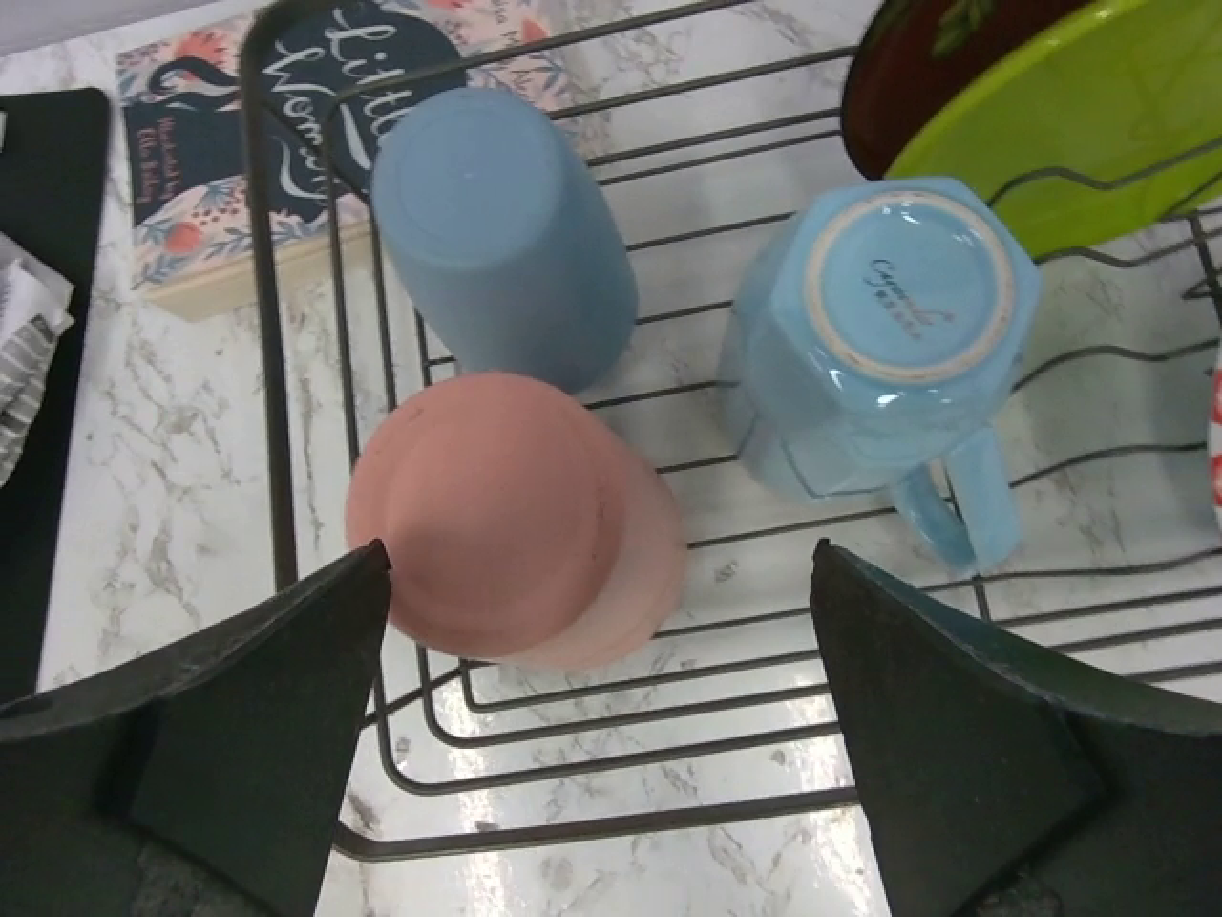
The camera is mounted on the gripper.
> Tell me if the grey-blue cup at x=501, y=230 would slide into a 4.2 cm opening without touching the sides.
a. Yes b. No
b
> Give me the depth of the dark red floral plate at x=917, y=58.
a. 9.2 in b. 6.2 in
a
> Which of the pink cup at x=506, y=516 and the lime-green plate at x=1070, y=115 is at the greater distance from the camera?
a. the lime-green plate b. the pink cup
a
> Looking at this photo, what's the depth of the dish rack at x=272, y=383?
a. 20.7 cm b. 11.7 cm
a
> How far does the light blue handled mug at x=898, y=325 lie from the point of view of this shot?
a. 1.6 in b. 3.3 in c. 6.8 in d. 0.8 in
c
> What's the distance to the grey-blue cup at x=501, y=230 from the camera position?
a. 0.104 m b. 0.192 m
b
